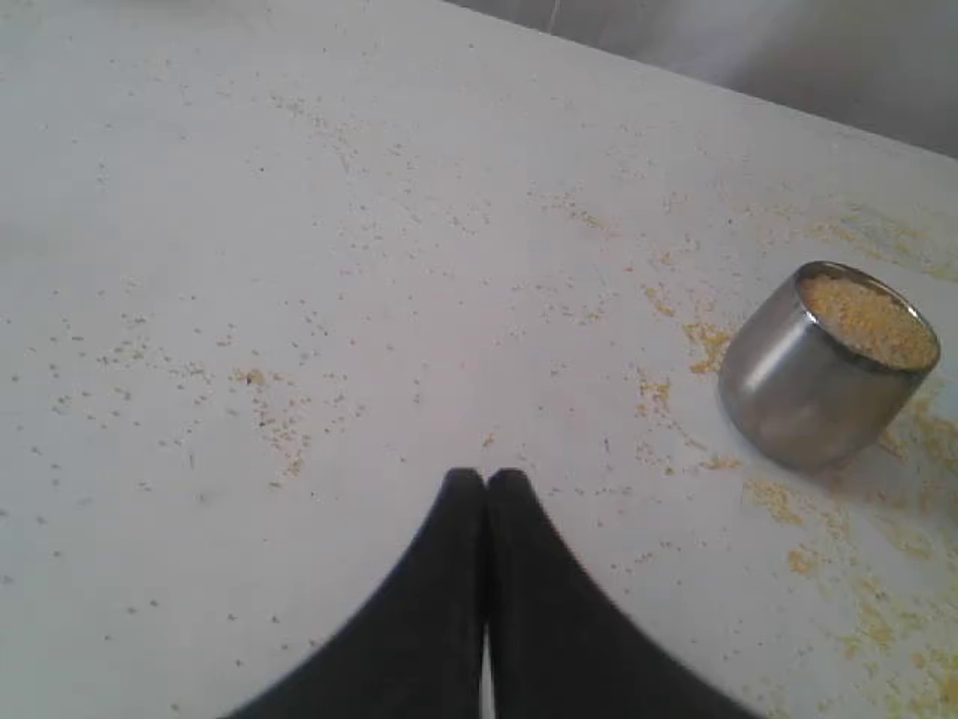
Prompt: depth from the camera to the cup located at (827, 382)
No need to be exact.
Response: 30 centimeters.

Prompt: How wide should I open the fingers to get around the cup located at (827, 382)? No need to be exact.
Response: 9 centimeters.

